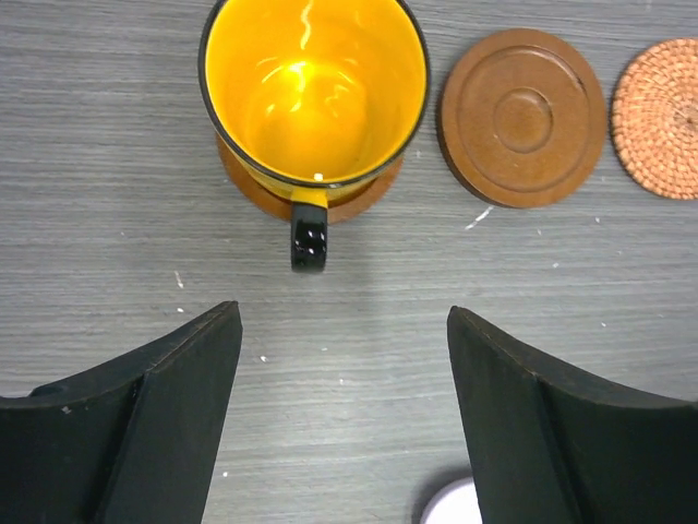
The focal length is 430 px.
To bring the tool in line with the yellow cup seen at <313, 87>, nudge it left.
Taken left-right from the claw, the woven orange coaster seen at <660, 118> is located 20.7 centimeters to the right.
The approach depth from the fingertips to the yellow cup seen at <313, 87> is about 14.6 centimeters.
Measured against the claw, the dark brown coaster seen at <521, 117> lies right.
